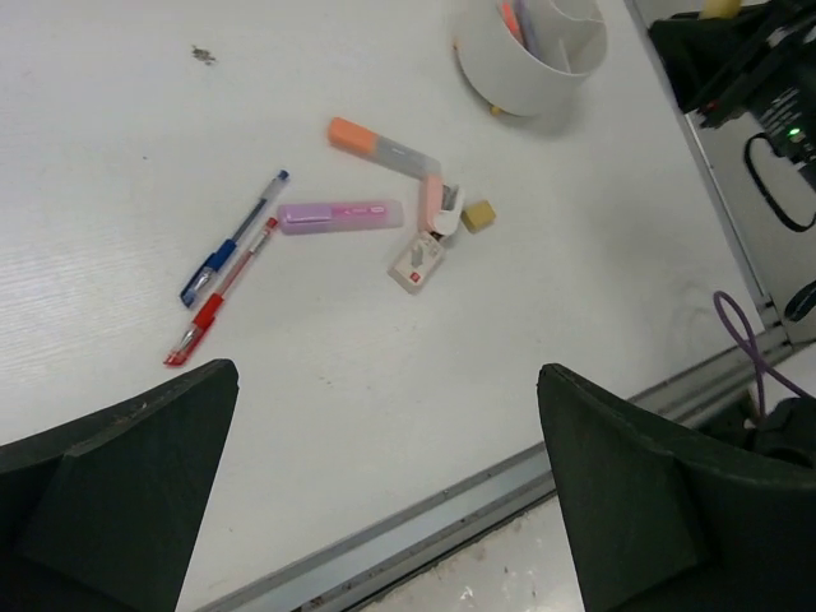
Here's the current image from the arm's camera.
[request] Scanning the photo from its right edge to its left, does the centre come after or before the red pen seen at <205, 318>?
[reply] before
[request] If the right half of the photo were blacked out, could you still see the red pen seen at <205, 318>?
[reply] yes
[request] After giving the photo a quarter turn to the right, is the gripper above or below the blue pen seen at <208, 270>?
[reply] below
